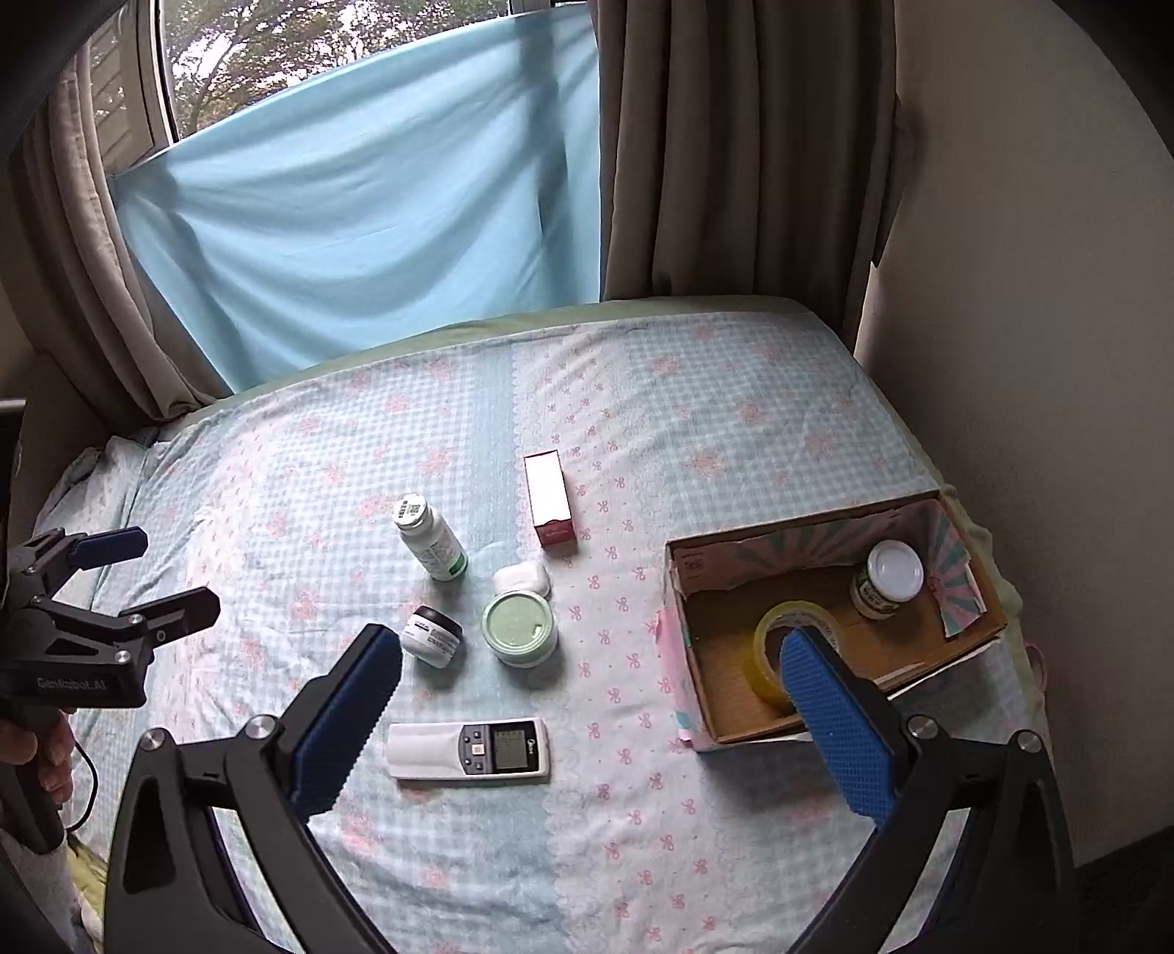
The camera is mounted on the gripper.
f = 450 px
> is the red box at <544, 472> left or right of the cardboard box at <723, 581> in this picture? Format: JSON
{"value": "left"}
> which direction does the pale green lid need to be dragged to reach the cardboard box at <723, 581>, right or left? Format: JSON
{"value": "right"}
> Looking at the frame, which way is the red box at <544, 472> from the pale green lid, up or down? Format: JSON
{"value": "up"}
